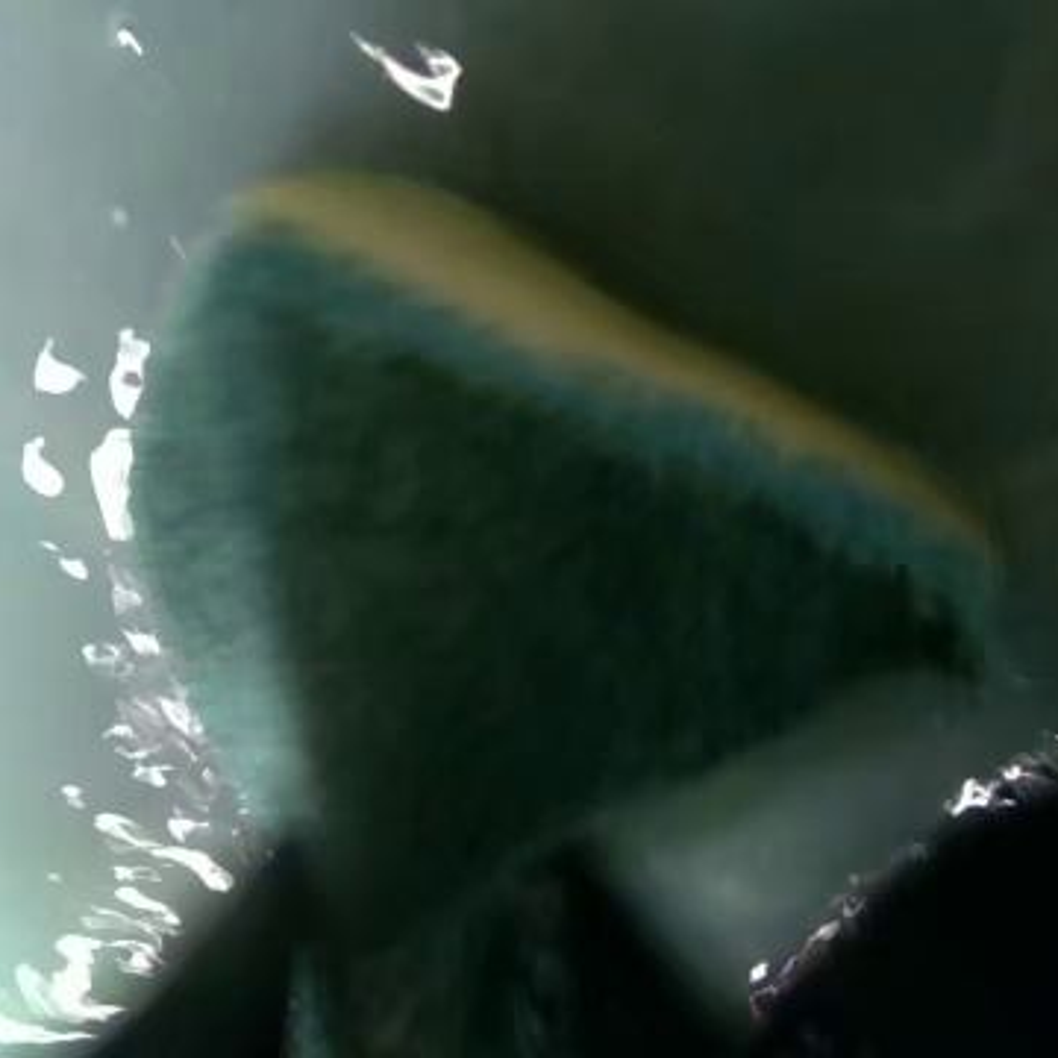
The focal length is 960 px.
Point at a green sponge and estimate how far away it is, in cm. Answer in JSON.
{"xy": [533, 556], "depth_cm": 8.4}
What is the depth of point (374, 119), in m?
0.074
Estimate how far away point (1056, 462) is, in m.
0.078
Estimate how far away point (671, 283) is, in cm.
7.6
